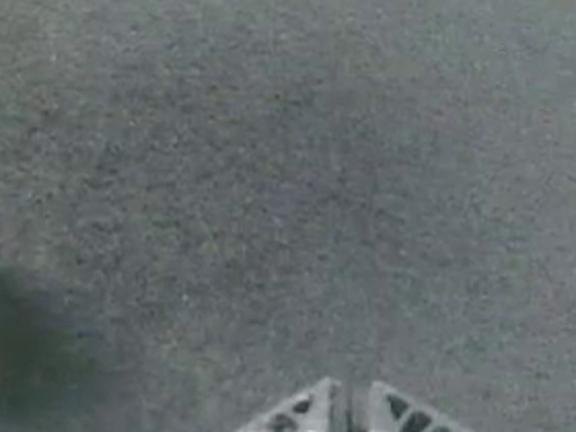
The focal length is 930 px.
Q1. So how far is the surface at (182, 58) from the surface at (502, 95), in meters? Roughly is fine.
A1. 0.09 m

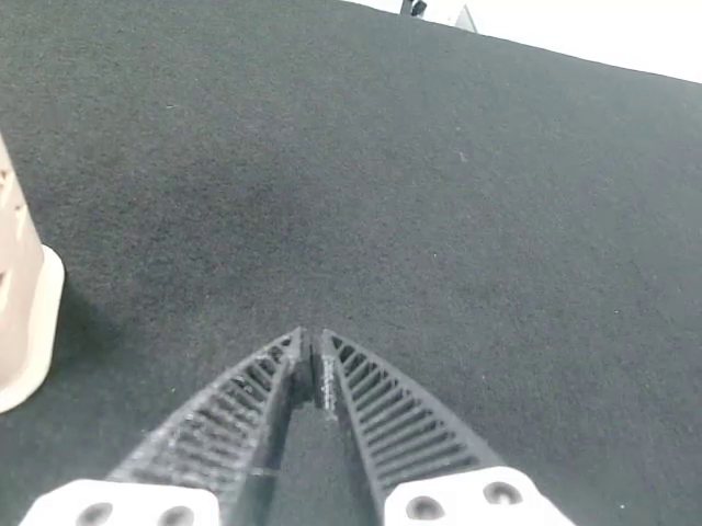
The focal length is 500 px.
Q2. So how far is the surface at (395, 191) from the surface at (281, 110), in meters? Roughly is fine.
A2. 0.08 m

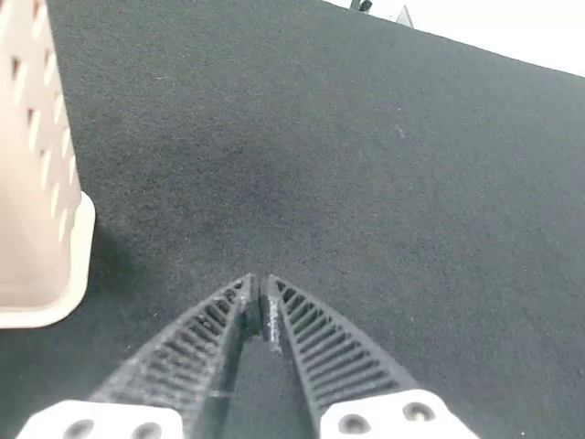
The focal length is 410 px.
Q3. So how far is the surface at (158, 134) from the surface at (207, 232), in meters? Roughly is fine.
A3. 0.07 m

